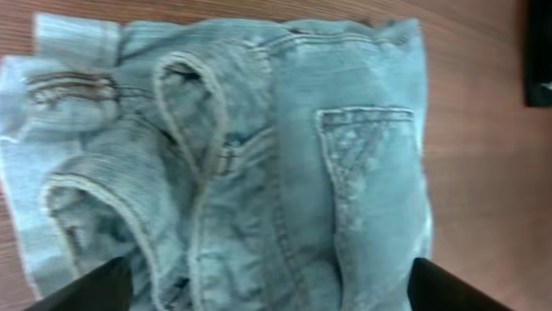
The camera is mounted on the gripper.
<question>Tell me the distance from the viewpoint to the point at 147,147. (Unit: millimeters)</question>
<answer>Around 119 mm</answer>
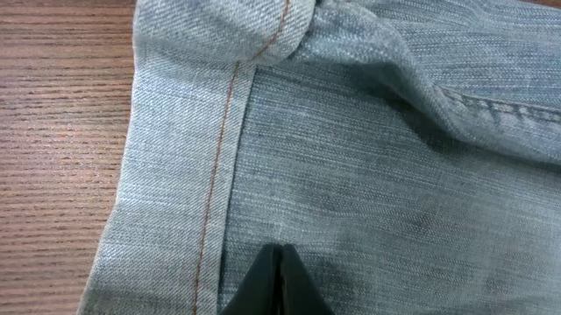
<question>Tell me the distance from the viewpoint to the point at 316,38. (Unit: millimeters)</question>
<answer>Around 96 mm</answer>
